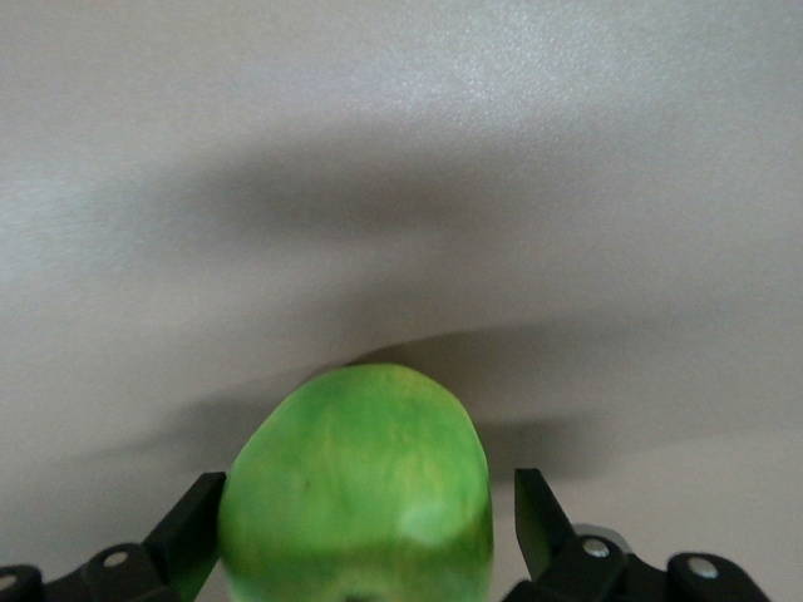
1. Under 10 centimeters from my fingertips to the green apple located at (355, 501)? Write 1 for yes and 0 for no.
1
